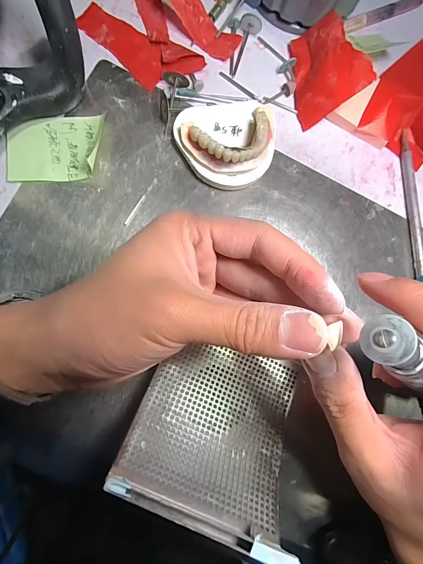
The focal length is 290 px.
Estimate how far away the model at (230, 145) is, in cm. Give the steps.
Edges: (173, 139), (275, 139)
True size ≈ 7.6 cm
Apparent size = 275 − 173 = 102 px
Distance = focal length × true size ÷ apparent size = 290 × 7.6 ÷ 102 = 21.6 cm
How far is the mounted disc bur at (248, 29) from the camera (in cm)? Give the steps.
Edges: (244, 14), (234, 78)
True size ≈ 5.4 cm
Apparent size = √((244 − 234)² + (78 − 14)²) = 65 px
Distance = focal length × true size ÷ apparent size = 290 × 5.4 ÷ 65 = 24.1 cm
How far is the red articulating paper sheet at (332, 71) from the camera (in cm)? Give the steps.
Edges: (296, 115), (371, 60)
True size ≈ 7.4 cm
Apparent size = √((371 − 296)² + (115 − 60)²) = 93 px
Distance = focal length × true size ÷ apparent size = 290 × 7.4 ÷ 93 = 23.1 cm
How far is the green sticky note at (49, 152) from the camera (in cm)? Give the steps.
Edges: (6, 148), (98, 148)
True size ≈ 6.9 cm
Apparent size = 98 − 6 = 92 px
Distance = focal length × true size ÷ apparent size = 290 × 6.9 ÷ 92 = 21.8 cm
